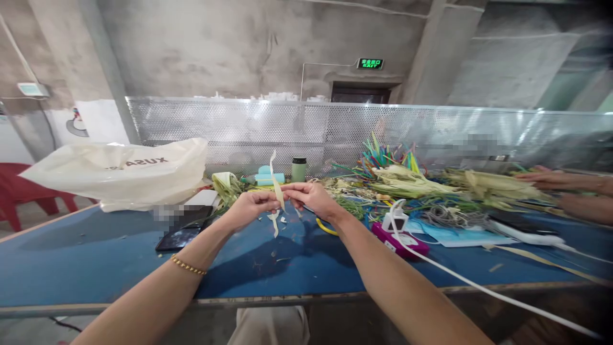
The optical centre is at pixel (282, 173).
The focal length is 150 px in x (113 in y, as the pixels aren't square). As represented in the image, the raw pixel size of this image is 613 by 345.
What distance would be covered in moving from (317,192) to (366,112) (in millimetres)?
919

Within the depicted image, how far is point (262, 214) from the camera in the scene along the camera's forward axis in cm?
45.8

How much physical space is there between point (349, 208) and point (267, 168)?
460 millimetres

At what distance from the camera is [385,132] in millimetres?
768

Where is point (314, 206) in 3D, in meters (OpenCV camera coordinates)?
(0.060, 0.083, 0.284)

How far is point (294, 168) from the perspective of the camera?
0.72 metres

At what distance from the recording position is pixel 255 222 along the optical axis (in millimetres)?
424

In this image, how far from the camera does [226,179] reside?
21.73 inches

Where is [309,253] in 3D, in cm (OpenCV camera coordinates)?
(5.4, 21.3, 29.9)

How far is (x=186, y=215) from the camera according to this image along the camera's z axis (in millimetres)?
403

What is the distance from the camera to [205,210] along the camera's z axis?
43.4cm

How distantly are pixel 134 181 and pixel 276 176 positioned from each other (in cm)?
49.6

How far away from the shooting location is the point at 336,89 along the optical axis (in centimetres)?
218.9

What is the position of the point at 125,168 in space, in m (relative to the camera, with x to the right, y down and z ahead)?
(-0.561, -0.025, 0.529)

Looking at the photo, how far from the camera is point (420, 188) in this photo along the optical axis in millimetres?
544
